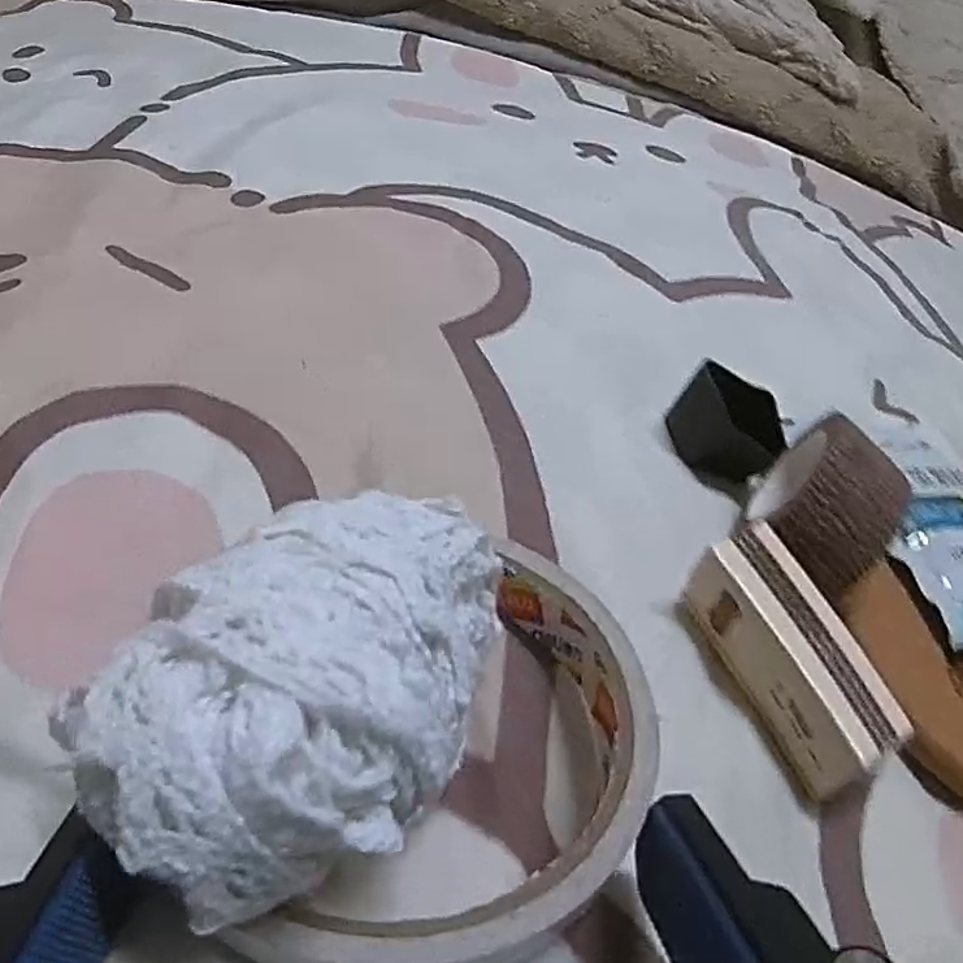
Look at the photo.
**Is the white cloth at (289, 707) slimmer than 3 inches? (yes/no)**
Yes.

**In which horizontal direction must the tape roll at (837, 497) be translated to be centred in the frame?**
Left.

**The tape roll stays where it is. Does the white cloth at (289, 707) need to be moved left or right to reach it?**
Right.

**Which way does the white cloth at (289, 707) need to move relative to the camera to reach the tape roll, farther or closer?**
Farther.

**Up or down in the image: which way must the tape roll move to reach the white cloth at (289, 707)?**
Down.

